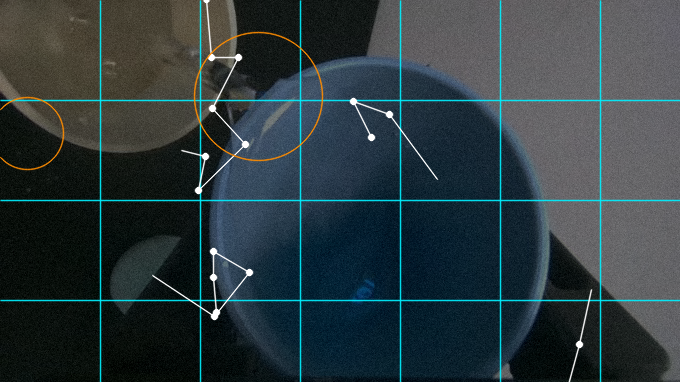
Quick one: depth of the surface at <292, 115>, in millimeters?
Maybe 87 mm.

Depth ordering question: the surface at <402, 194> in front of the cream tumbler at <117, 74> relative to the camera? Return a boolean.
True

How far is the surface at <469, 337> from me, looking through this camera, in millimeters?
Roughly 84 mm from the viewpoint.

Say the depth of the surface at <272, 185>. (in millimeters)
About 97 mm from the camera.

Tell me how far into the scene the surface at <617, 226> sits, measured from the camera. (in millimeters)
It's about 415 mm away.

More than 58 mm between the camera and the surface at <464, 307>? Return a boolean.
True

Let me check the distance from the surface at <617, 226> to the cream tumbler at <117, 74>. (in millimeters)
Around 521 mm, point to point.

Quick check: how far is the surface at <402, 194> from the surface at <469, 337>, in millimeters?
It's about 50 mm.

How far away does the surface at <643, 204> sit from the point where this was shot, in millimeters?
The surface at <643, 204> sits about 405 mm away.

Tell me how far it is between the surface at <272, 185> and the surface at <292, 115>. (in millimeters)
It's about 21 mm.

